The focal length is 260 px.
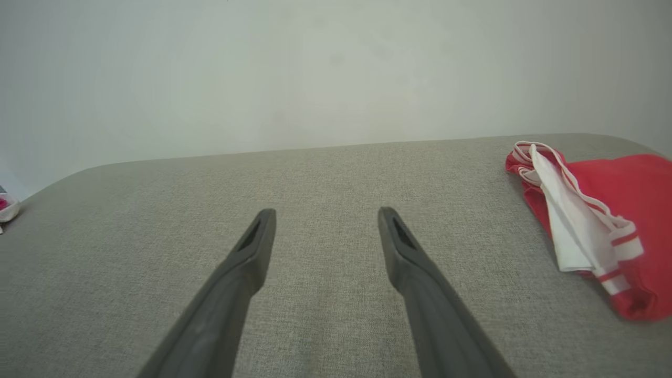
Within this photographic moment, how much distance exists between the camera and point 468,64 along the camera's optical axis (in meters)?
0.47

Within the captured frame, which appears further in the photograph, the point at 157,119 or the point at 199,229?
the point at 157,119

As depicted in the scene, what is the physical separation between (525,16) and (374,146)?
0.34 m

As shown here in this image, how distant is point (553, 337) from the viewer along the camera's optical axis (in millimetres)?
144

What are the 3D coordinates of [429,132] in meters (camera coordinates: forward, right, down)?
(0.542, 0.198, -0.118)

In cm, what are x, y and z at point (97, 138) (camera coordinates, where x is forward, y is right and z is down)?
(69.0, -65.5, -13.7)

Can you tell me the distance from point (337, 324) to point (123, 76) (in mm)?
736

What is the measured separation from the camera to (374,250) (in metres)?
0.21

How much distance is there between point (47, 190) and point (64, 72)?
0.37m

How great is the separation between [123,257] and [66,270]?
0.06m

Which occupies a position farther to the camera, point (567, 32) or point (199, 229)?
point (567, 32)

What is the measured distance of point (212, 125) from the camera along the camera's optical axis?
24.21 inches

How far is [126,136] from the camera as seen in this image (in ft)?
2.20

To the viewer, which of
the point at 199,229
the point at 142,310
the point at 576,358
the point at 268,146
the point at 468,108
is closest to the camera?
the point at 576,358

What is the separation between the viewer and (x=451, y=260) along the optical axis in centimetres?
19.4

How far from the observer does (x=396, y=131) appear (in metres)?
0.55

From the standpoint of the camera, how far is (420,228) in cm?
22.5

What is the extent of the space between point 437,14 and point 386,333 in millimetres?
498

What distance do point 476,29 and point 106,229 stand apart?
61.7 cm

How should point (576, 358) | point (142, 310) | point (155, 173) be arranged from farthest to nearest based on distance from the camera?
point (155, 173) → point (142, 310) → point (576, 358)

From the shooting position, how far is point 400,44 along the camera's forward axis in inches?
18.46

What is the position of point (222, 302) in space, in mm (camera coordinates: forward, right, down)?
(67, -29, 30)

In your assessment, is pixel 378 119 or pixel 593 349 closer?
pixel 593 349
